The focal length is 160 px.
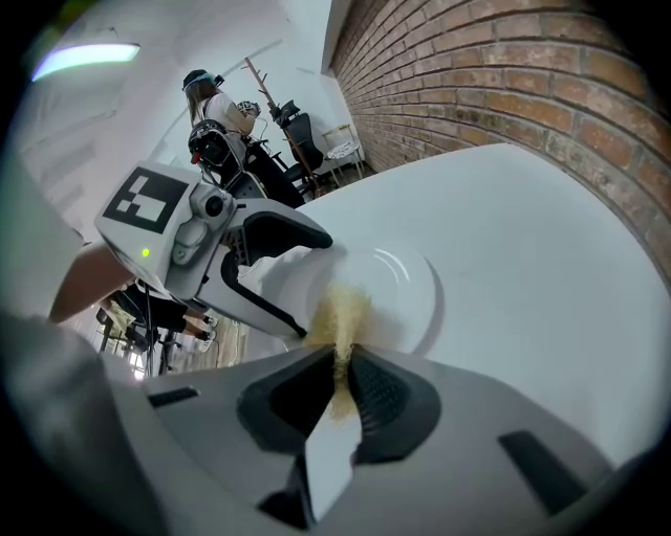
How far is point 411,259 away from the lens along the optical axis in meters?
0.15

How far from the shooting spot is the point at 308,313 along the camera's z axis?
0.15 meters

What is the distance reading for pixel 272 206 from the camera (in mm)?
154

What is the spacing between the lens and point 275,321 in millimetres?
111

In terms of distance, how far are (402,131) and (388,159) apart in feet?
1.57

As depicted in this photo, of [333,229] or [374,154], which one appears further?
[374,154]

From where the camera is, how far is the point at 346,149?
1665 mm

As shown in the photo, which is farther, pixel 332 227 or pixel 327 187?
pixel 327 187

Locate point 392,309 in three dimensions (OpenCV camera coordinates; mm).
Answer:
(43, 37, 127)

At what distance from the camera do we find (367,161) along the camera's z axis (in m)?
2.01

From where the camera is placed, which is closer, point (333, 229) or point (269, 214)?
point (269, 214)

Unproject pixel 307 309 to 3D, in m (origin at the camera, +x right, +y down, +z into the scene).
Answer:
(-0.034, 0.045, 0.156)

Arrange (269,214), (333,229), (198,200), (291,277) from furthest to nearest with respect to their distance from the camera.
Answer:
(333,229) → (291,277) → (269,214) → (198,200)

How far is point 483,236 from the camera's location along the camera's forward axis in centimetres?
13.2

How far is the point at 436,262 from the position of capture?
13.9 centimetres

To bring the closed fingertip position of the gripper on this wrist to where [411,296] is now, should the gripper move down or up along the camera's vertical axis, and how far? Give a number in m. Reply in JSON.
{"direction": "up", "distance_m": 0.027}

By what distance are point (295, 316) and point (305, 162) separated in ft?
5.85

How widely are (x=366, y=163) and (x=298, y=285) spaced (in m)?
2.48

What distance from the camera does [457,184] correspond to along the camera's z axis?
18.9 centimetres

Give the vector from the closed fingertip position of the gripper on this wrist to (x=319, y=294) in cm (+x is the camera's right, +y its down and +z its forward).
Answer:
(-1.6, -2.3, 5.5)

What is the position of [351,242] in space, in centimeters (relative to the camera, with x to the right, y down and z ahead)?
(1.3, -2.9, 19.2)

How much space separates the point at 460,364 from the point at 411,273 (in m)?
0.09

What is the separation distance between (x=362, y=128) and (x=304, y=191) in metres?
1.10

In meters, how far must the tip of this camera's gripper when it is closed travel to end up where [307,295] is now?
0.07

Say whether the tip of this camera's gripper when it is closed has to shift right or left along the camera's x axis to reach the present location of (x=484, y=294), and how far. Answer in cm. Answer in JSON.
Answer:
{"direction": "right", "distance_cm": 12.8}

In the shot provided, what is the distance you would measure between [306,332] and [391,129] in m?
1.25

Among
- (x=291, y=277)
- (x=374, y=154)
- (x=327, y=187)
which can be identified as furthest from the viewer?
(x=327, y=187)
